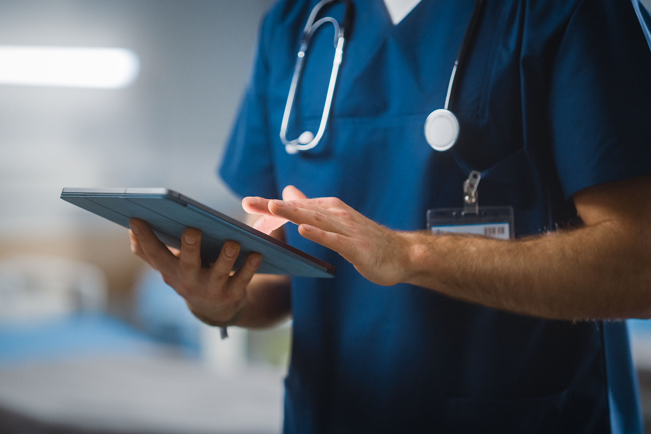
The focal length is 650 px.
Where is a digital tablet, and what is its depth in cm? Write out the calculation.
Position in the image: (200, 217)
Endpoints: (65, 188), (333, 272)
Size in the image = sqrt((333 - 65)^2 + (272 - 188)^2) = 281 px
Real size: about 27.1 cm
Distance = focal length * real size / size in the image = 650 * 27.1 / 281 = 62.7 cm
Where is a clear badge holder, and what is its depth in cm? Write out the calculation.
Position in the image: (472, 215)
Endpoints: (427, 212), (514, 219)
Size in the image = sqrt((514 - 427)^2 + (219 - 212)^2) = 87 px
Real size: about 10.0 cm
Distance = focal length * real size / size in the image = 650 * 10.0 / 87 = 74.7 cm
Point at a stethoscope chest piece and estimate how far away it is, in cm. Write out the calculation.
Position in the image: (441, 129)
Endpoints: (441, 150), (442, 108)
Size in the image = sqrt((442 - 441)^2 + (150 - 108)^2) = 42 px
Real size: about 4.7 cm
Distance = focal length * real size / size in the image = 650 * 4.7 / 42 = 72.7 cm
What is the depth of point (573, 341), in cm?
77.4
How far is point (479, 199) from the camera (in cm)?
75.8
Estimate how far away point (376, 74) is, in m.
0.83
